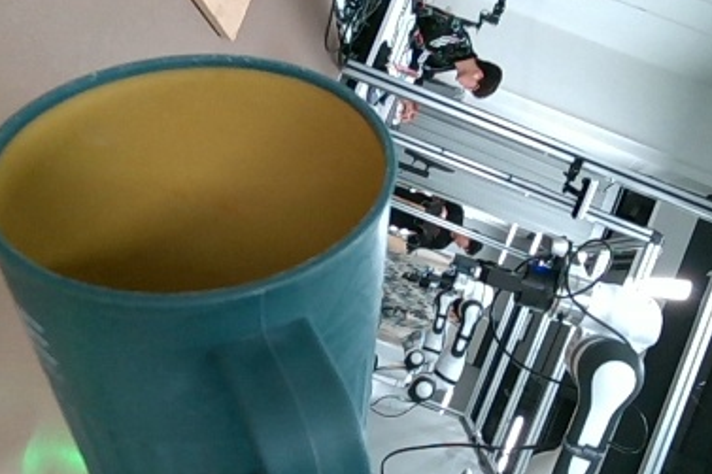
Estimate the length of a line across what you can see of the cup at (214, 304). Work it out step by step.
Actual span ≈ 6.6 cm
Endpoints: (17, 304), (378, 304)
Span in pixels = 378 - 17 = 361 px
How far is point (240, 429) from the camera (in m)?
0.131
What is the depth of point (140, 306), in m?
0.113
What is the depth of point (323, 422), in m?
0.125
